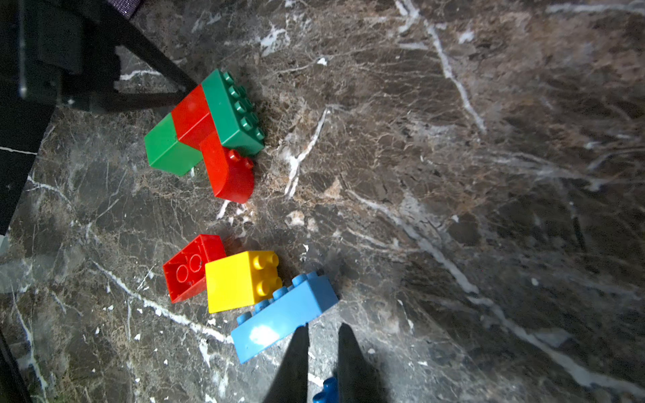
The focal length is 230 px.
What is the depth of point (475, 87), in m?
0.140
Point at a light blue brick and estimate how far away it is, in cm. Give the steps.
Position in the image: (283, 321)
Edge pixels: (233, 343), (330, 282)
Size in pixels = √((330 - 233)² + (343 - 282)²) = 115 px
Real size ≈ 7.1 cm
Depth = focal length × real size / size in pixels = 230 × 7.1 / 115 = 14.2 cm
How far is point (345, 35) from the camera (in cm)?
18.1
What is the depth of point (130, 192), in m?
0.260
